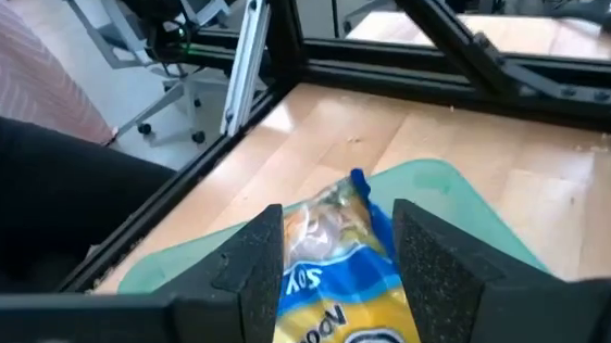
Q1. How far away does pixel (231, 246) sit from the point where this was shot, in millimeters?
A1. Around 77 mm

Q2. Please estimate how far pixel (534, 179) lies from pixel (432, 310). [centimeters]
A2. Around 22.8 cm

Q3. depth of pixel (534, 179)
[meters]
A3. Around 0.258 m

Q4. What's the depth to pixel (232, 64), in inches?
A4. Around 18.6 in

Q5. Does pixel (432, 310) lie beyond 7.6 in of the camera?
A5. No

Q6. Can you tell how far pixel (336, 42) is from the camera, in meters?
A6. Around 0.430 m

